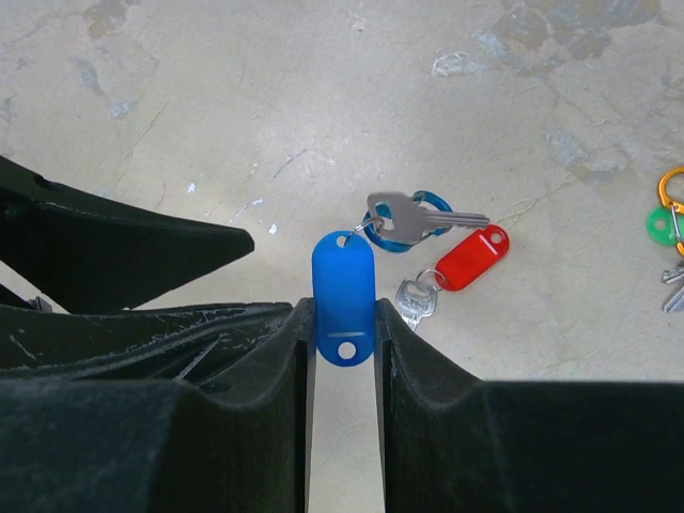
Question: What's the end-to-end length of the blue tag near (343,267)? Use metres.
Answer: 0.048 m.

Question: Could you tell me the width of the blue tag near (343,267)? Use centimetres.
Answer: 2.1 cm.

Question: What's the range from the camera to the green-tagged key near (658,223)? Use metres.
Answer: 0.220 m.

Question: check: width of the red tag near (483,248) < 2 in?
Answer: Yes.

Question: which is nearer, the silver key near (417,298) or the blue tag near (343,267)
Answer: The blue tag.

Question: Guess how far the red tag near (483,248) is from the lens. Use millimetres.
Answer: 244 mm.

